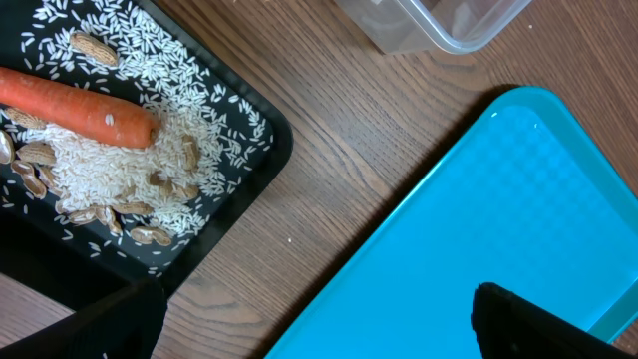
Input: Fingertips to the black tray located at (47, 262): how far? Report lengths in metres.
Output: 0.228 metres
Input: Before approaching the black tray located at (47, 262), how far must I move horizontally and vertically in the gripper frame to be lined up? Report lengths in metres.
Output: 0.188 metres to the left / 0.077 metres down
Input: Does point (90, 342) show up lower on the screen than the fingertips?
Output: yes
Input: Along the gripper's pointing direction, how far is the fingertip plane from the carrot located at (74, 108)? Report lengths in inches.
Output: 4.9 inches
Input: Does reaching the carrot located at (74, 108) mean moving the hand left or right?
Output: left
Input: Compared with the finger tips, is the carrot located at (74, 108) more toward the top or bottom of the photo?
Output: top
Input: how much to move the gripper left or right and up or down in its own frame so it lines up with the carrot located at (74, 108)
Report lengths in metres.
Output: 0.150 metres to the left / 0.026 metres up
